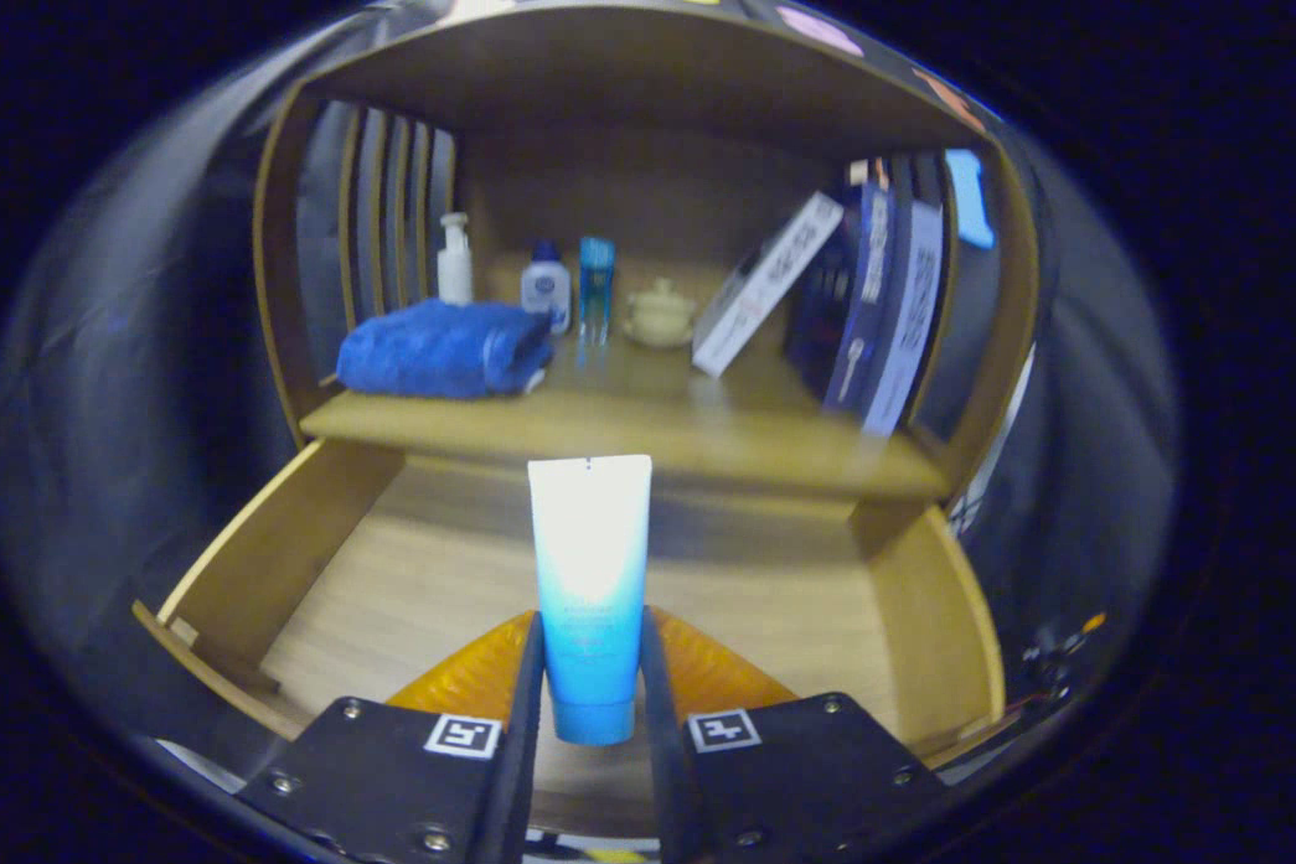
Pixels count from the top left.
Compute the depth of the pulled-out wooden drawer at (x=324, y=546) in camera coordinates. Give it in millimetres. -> 277 millimetres
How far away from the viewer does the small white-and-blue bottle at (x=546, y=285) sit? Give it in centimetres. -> 42.0 centimetres
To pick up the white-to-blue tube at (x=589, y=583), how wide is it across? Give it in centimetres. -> 3.4 centimetres
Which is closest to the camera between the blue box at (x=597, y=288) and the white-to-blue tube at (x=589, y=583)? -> The white-to-blue tube
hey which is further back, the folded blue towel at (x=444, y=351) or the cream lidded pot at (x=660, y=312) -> The cream lidded pot
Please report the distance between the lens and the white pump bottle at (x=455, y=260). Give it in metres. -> 0.392 metres
